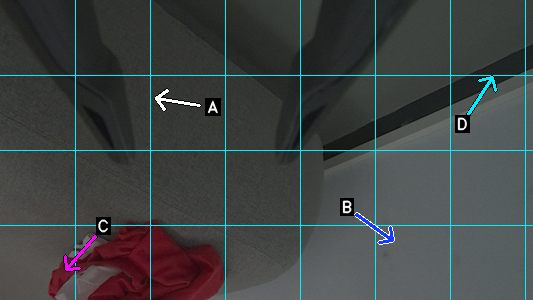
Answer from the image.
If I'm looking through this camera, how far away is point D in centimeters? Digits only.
54.2

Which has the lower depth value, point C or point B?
point C

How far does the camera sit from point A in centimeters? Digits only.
36.6

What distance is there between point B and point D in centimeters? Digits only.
26.9

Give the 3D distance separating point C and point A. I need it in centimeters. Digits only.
22.8

